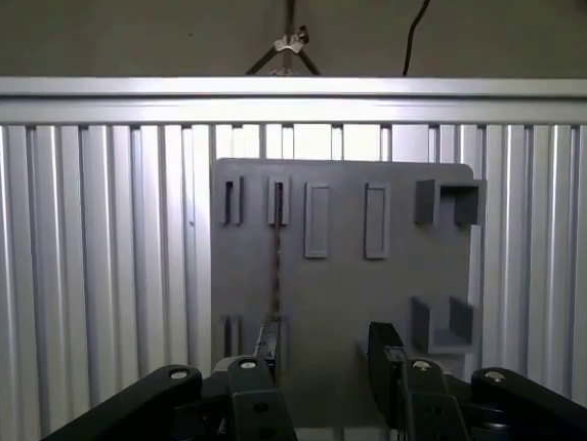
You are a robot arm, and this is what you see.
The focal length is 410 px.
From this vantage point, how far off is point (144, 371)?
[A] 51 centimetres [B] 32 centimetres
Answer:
[B] 32 centimetres
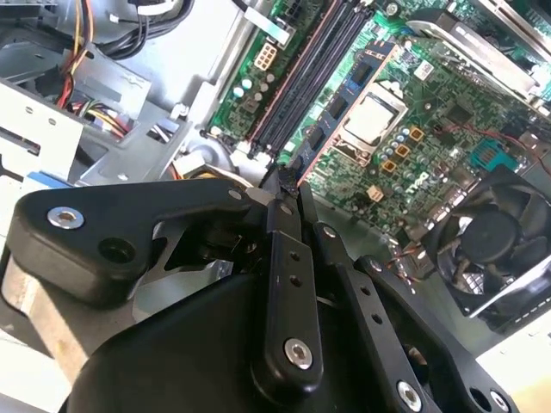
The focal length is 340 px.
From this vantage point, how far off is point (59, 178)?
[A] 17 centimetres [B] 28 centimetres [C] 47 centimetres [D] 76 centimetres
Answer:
[A] 17 centimetres
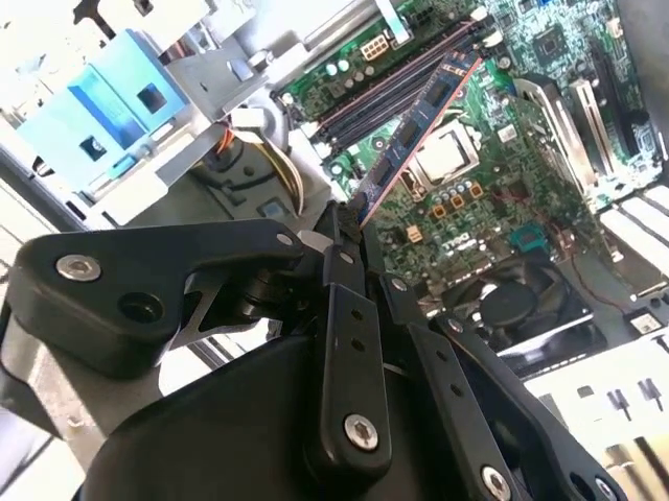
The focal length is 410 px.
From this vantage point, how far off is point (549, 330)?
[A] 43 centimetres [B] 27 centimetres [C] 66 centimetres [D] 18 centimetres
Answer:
[B] 27 centimetres
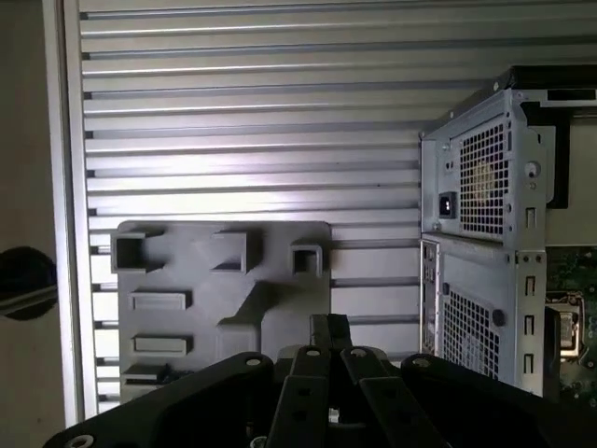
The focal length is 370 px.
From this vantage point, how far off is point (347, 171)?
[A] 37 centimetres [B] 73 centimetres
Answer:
[A] 37 centimetres
